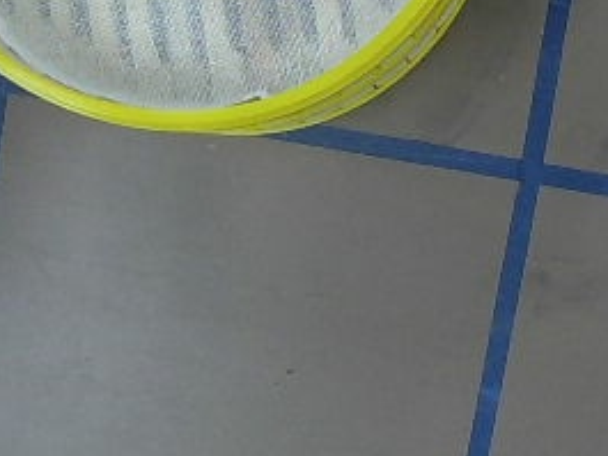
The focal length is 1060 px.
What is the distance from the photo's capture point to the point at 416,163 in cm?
47.8

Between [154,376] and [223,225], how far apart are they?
7.7 centimetres

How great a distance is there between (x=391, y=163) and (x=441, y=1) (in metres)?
0.125

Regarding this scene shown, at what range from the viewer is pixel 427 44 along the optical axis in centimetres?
44.6

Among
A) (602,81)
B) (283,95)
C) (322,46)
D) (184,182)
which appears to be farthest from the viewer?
(184,182)

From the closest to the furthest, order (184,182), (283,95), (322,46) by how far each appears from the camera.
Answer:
(283,95), (322,46), (184,182)

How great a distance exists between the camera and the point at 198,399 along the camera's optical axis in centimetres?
50.1

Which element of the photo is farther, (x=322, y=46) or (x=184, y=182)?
(x=184, y=182)

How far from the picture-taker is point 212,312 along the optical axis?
0.497 m

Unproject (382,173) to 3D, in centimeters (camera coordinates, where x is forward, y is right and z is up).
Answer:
(48.0, 3.5, 2.5)

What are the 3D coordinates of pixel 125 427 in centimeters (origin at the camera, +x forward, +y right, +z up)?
(50.7, -8.2, -9.2)

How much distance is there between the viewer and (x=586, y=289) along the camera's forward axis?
0.473 metres

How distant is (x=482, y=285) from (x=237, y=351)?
117 millimetres

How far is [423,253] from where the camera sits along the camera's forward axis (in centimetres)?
48.1

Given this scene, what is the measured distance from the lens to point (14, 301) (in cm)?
50.8

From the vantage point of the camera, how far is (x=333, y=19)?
0.391 m

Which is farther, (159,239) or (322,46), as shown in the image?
(159,239)

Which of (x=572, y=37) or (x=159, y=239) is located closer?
(x=572, y=37)

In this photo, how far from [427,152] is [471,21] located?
6.2 cm

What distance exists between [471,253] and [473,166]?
0.131 feet

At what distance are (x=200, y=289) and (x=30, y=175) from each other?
93 millimetres

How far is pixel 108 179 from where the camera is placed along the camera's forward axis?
498 millimetres

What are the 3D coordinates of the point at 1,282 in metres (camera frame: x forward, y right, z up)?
(0.509, -0.137, -0.025)
